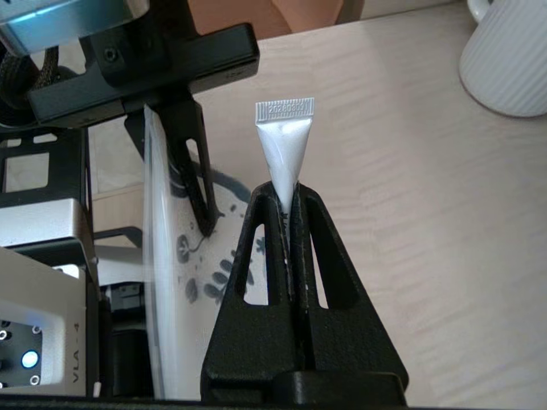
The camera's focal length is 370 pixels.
### Determine whether the point at (111, 343) is positioned at a distance of less than 40 inches from the camera.
Yep.

### Which sits in front relative to the camera, the point at (401, 287) or the point at (241, 160)?
The point at (401, 287).

### For this image, determine the depth of the point at (350, 154). Give it in inches.
11.8 inches.

### What distance is the point at (372, 268) from the camera at in inches?
10.4 inches.

### Tell me the depth offset from the point at (163, 79) to the point at (444, 172). Give it in inches.
5.1 inches.

### What distance is there between the point at (163, 79) and the point at (111, 343) in inches?
17.7 inches.

### What's the length of the vector from the point at (372, 268) to the point at (401, 287) in inches?
0.9 inches.

### Give me the direct distance from the point at (241, 160) to the point at (444, 172). Give it in inches.
6.3 inches.

